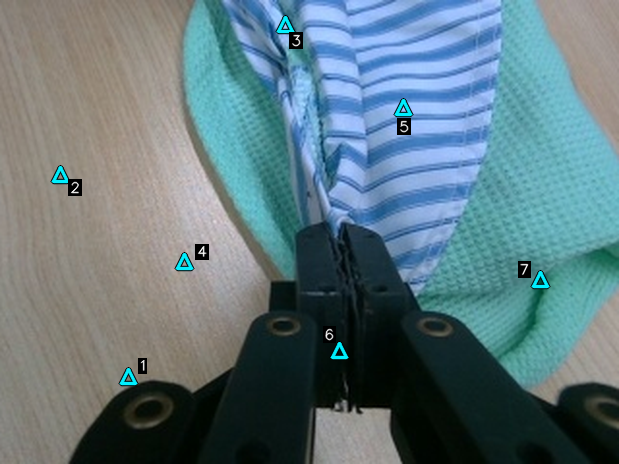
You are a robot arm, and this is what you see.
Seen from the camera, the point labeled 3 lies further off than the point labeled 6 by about 41 mm.
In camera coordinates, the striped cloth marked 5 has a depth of 126 mm.
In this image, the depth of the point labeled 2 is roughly 116 mm.
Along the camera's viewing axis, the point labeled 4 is 118 mm out.
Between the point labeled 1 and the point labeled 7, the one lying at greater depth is the point labeled 7.
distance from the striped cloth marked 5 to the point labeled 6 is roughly 80 mm
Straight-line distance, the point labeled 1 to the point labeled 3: 104 mm.
